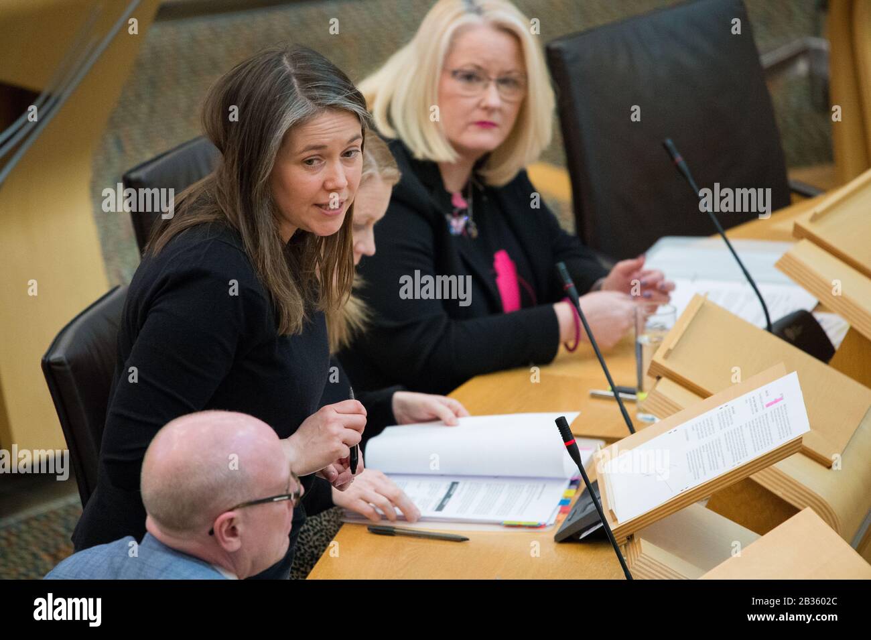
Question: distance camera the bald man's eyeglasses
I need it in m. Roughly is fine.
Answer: 1.7

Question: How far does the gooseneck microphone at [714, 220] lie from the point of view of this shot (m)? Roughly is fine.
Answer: 2.4

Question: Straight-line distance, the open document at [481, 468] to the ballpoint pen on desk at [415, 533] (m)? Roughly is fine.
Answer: 0.2

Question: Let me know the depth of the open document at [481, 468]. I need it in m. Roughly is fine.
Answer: 2.2

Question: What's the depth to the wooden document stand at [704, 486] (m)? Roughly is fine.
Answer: 1.8

